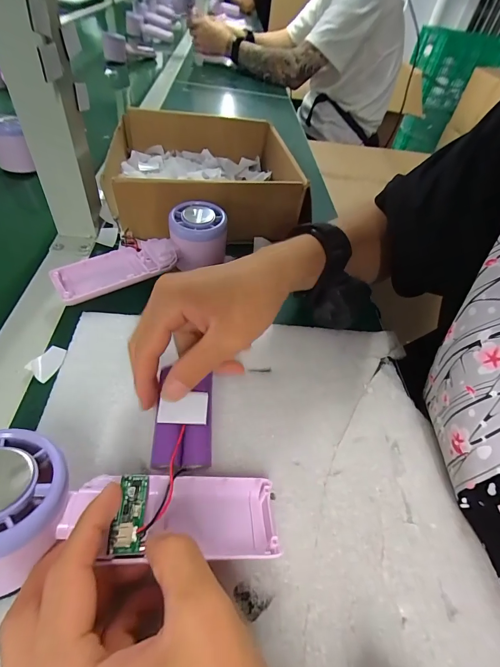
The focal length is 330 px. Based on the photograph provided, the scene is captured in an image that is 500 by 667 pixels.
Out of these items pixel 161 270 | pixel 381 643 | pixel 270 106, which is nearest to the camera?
pixel 381 643

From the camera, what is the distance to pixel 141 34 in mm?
1165

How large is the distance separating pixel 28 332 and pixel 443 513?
1.094 feet

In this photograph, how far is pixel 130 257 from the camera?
32.5 centimetres

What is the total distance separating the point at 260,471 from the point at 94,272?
0.758 ft

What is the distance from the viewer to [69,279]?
30.2 cm

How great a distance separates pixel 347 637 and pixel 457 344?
17.6 cm

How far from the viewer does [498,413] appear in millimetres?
193

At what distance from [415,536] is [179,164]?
1.541 ft

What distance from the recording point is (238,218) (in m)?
0.366

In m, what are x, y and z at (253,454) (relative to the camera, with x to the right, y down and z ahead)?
(0.002, 0.082, 0.227)

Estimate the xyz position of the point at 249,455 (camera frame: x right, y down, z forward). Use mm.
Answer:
(0, 82, 226)

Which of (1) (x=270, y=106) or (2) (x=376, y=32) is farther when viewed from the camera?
(2) (x=376, y=32)

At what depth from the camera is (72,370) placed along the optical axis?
0.249m

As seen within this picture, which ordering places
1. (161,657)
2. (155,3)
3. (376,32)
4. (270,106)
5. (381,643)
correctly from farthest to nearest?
(155,3)
(376,32)
(270,106)
(381,643)
(161,657)

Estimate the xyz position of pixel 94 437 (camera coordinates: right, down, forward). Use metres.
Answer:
(-0.102, 0.068, 0.219)

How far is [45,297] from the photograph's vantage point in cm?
29.9

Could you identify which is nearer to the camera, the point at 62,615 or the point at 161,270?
the point at 62,615

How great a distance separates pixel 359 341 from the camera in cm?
31.0

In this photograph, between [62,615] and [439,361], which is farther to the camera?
[439,361]

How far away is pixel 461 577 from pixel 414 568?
2.8cm

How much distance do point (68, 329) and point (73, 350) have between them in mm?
24

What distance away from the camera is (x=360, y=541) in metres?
0.197
